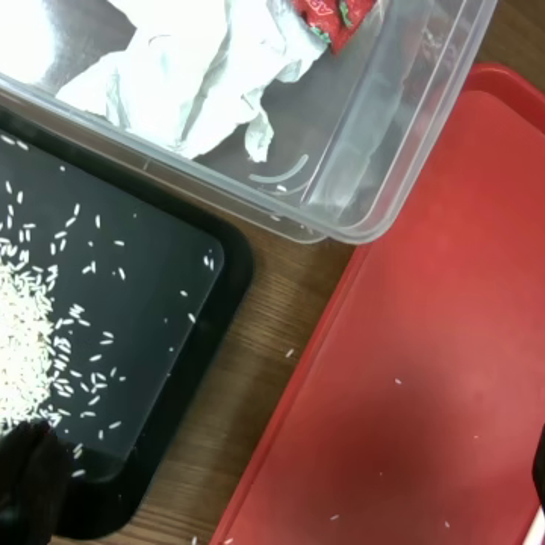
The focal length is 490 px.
what depth is the black tray located at (186, 255) at
Use a full sentence. -> The black tray located at (186, 255) has a depth from the camera of 28.9 cm.
How far to the left or right of where the gripper is pointing is the black tray located at (186, 255)? Use a full sentence. -> Measured left/right from the fingertips, the black tray located at (186, 255) sits 6.7 cm to the left.
